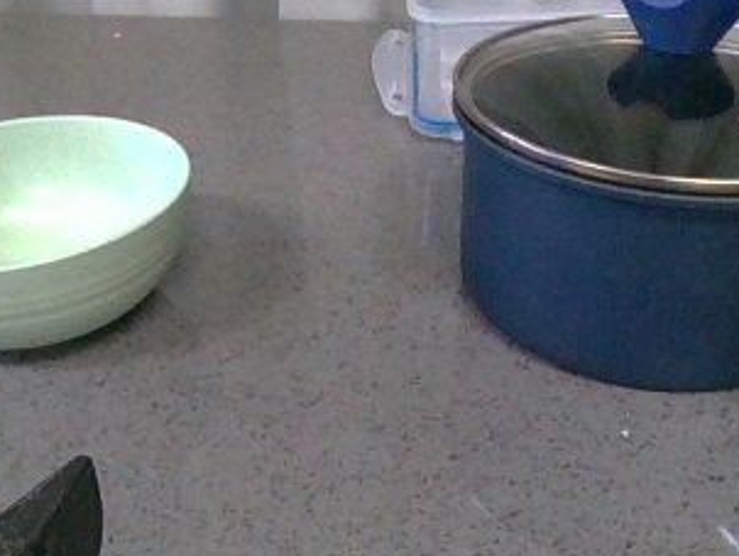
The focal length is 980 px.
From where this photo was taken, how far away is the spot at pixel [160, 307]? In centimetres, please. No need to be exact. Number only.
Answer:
41
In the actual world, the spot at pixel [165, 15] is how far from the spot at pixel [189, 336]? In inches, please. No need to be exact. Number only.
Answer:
17
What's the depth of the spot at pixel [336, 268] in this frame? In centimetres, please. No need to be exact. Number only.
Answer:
43
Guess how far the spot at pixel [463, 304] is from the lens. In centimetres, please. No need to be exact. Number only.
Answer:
40
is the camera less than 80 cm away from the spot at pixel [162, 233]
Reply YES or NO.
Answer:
YES
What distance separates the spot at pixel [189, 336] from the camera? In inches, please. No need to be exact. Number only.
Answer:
15
